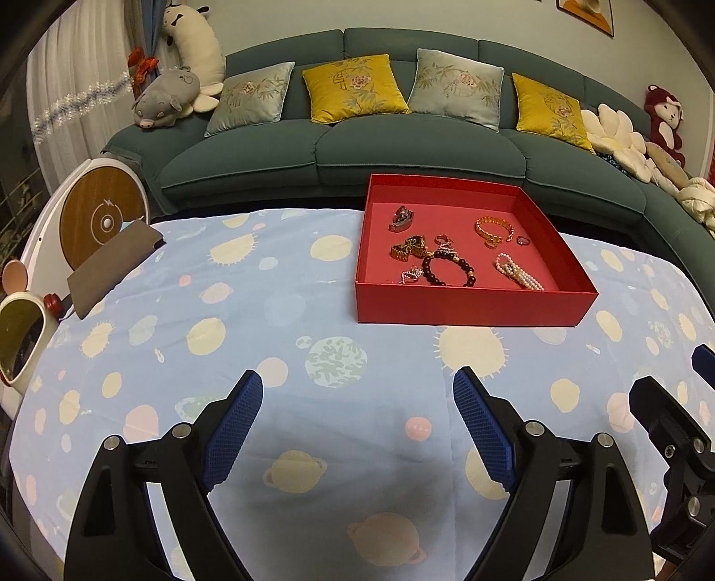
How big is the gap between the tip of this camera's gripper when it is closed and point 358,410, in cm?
8.1

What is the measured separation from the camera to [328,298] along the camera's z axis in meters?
0.276

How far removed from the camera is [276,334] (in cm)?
24.7

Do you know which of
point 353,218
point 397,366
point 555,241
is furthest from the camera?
point 353,218

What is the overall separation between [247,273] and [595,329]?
1.352ft

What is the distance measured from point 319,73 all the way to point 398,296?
1.274 m

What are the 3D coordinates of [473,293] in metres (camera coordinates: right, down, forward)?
(0.093, -0.005, 0.213)

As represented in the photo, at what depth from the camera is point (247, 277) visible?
0.304 meters

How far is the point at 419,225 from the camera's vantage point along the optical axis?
0.364m

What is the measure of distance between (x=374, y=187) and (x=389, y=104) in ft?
2.823

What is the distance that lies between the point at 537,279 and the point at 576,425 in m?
0.180

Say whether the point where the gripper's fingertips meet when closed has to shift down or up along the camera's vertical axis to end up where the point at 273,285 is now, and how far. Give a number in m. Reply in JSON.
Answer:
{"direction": "up", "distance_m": 0.051}

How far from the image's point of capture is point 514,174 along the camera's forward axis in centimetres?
74.0

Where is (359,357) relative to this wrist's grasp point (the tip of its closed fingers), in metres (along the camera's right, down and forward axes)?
(0.000, 0.013, 0.098)

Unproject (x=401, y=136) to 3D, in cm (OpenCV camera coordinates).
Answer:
(13.7, -52.9, 77.9)

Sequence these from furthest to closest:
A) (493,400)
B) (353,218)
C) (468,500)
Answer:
1. (353,218)
2. (468,500)
3. (493,400)

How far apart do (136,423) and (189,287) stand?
179 mm

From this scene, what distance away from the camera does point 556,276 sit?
10.85 inches

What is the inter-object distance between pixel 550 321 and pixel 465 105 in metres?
1.115

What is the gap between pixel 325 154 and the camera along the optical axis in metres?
0.798

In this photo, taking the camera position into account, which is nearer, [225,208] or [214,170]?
[214,170]

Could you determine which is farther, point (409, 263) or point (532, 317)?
point (409, 263)

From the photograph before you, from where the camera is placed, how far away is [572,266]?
240mm

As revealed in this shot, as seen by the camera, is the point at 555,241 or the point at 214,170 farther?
the point at 214,170

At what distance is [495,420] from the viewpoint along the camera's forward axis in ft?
0.250

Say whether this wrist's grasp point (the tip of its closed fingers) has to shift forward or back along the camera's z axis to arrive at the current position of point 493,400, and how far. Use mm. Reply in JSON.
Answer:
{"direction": "back", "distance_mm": 45}

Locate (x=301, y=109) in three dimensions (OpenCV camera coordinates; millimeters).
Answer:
(-270, -899, 1063)
